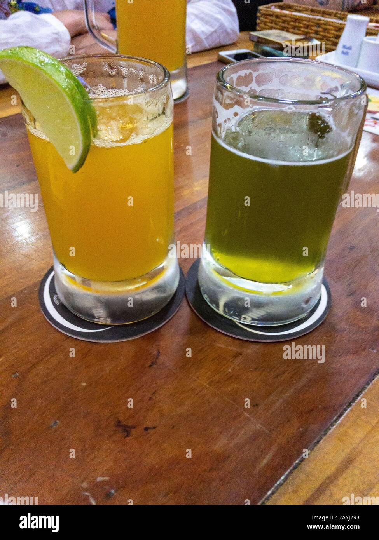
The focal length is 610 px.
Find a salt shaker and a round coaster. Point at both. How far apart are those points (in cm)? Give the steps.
Salt shaker: pixel (351, 40), depth ≈ 74.6 cm
Round coaster: pixel (95, 329), depth ≈ 38.1 cm
Difference in the image plane ≈ 40.7 cm
Depth difference = 74.6 - 38.1 = 36.5 cm
Distance = sqrt(difference in the image plane^2 + depth difference^2) = sqrt(40.7^2 + 36.5^2) = 54.7 cm
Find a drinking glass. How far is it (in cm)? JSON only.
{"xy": [114, 195], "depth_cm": 34.6}
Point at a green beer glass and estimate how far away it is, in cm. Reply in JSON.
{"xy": [276, 183], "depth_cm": 34.2}
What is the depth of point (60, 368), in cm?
35.6
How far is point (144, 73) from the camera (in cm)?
36.8
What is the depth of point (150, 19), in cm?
60.6
